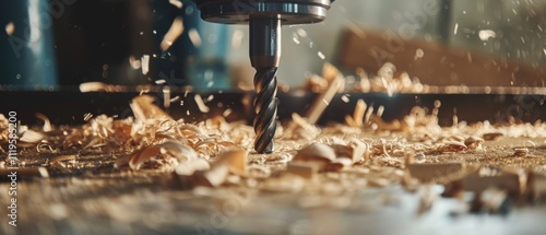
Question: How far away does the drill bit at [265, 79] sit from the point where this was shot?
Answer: 42.7 cm

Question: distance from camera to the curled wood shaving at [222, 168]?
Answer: 35.3 cm

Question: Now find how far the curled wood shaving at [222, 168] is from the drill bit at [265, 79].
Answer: 8.3 cm

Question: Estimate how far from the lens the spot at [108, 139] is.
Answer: 48.2 cm

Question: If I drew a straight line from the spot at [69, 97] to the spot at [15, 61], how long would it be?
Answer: 6.8 cm

